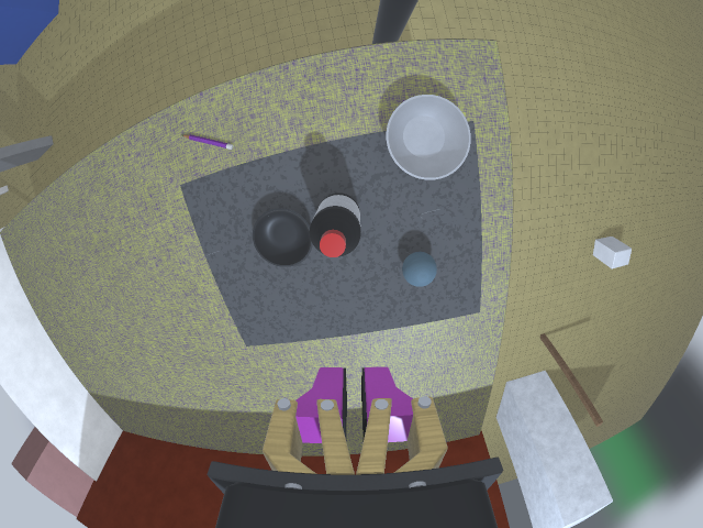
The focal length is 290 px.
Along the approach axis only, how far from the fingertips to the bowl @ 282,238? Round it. 36 centimetres in the pointing direction.
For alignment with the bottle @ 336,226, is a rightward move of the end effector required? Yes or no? No.
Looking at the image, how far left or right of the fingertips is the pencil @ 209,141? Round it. I'd say 22 centimetres left.
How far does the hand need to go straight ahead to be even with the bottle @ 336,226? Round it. I'd say 24 centimetres.
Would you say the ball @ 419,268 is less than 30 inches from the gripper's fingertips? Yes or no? Yes.
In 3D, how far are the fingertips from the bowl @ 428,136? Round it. About 38 centimetres from the bowl @ 428,136.
